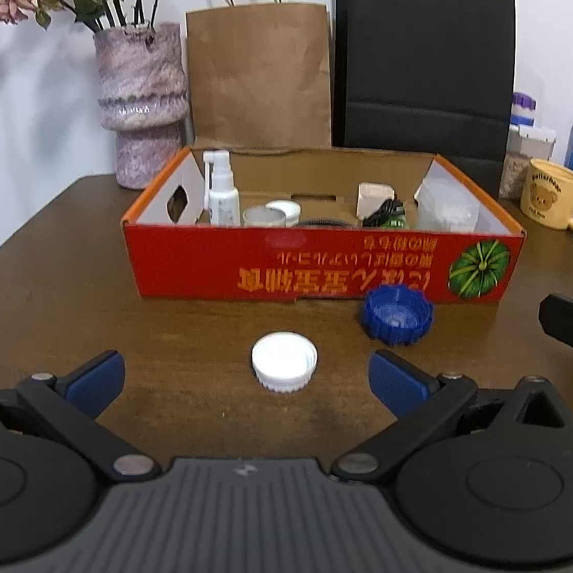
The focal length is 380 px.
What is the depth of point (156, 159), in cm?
53.3
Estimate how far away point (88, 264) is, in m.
0.37
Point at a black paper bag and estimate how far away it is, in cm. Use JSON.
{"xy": [430, 42], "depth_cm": 40.8}
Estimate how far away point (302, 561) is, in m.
0.04
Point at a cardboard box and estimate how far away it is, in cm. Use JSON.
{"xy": [182, 257], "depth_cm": 29.4}
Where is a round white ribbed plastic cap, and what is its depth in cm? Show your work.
Position in the image: (285, 359)
Edge pixels: (252, 362), (316, 362)
Apparent size = 316 - 252 = 64 px
Physical size ~ 4.1 cm
Distance from the camera = focal length * physical size / apparent size = 380 * 4.1 / 64 = 24.3 cm
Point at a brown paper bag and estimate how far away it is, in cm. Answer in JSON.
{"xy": [259, 60], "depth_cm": 48.9}
